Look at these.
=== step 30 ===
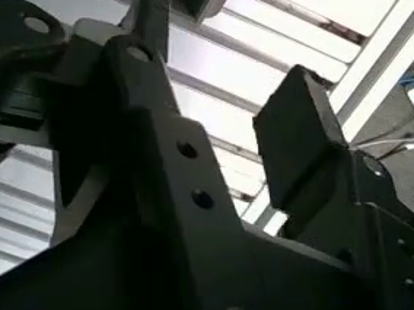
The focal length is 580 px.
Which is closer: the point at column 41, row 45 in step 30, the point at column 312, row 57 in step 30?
The point at column 41, row 45 in step 30

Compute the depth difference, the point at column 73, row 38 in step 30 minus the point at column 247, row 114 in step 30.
Roughly -30.7 cm

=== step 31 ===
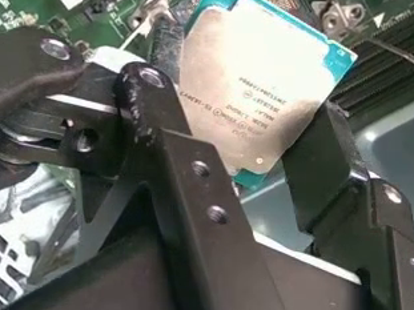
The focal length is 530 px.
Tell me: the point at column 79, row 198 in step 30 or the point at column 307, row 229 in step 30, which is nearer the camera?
The point at column 79, row 198 in step 30

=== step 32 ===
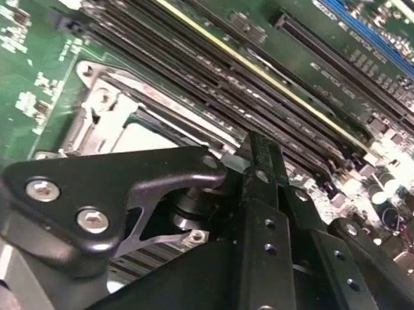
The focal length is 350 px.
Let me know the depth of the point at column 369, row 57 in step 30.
Roughly 38.7 cm

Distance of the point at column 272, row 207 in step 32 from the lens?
Roughly 10.5 cm

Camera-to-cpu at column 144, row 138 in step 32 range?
Roughly 17.6 cm

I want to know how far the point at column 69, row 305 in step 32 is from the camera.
Roughly 6.5 cm

